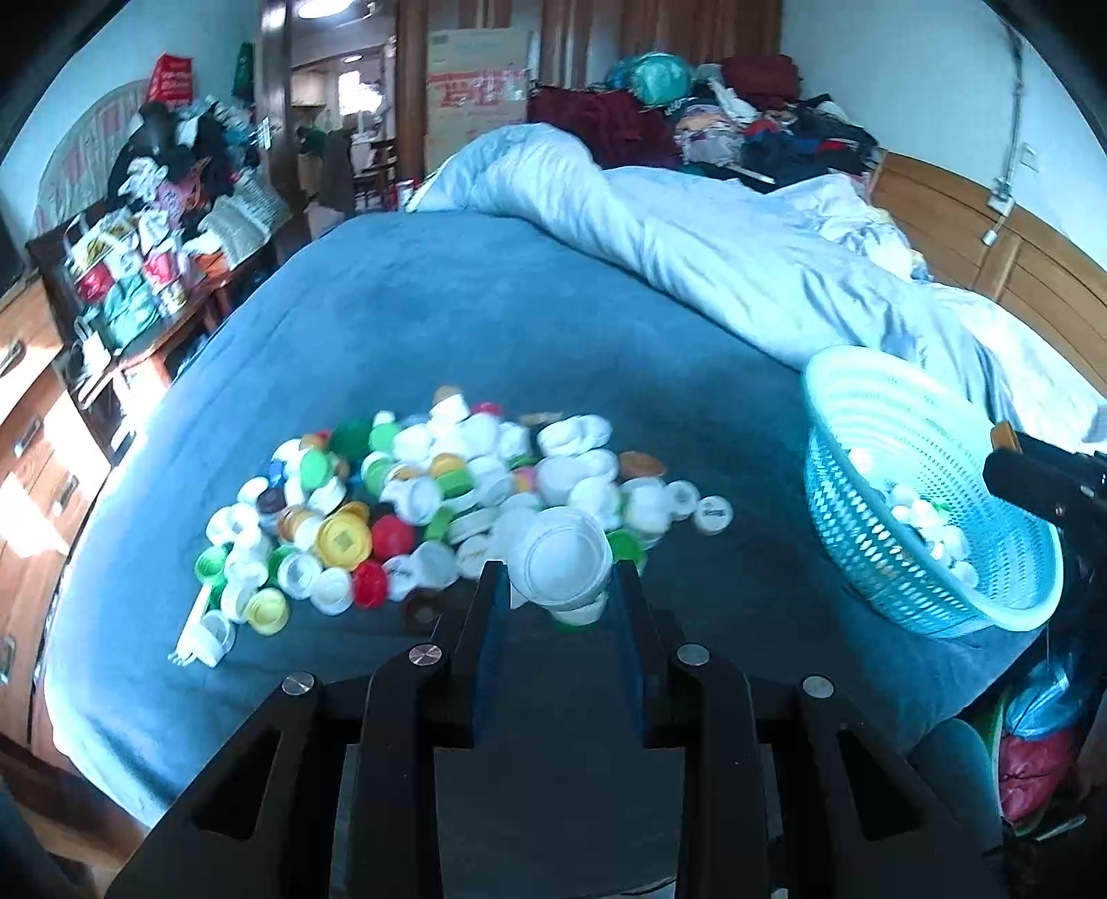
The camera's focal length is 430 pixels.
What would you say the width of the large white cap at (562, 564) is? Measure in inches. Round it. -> Close to 1 in.
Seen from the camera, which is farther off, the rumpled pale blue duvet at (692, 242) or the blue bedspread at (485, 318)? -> The farther one is the rumpled pale blue duvet.
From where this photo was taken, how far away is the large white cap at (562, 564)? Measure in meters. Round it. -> I'd say 0.12 m.
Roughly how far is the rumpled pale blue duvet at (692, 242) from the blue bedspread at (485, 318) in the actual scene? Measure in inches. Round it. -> 16 in or so.
